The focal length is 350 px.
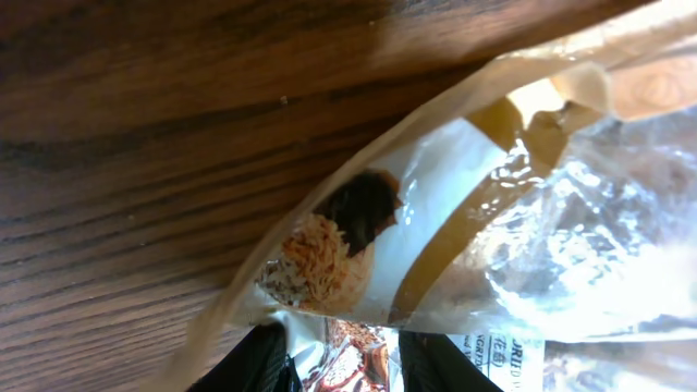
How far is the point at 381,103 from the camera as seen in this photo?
0.216 ft

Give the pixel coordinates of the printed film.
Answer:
(523, 250)

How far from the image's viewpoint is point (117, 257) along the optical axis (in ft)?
0.245

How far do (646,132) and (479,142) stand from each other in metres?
0.035

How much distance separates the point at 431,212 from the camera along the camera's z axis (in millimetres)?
74

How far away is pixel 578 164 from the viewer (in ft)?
0.239

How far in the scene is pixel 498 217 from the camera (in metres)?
0.076

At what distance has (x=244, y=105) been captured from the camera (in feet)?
0.200

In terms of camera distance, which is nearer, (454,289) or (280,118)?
(280,118)

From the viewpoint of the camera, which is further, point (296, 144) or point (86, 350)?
point (86, 350)

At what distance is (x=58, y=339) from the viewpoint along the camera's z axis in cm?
8.6

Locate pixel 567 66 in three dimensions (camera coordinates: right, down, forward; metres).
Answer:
(0.041, -0.024, 0.066)

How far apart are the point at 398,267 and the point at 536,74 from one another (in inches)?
1.87

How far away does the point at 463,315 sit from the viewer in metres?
0.089

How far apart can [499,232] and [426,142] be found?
1.08 inches

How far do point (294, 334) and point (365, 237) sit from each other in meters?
0.032

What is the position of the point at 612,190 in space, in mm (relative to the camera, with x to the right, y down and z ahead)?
(57, -1, 76)
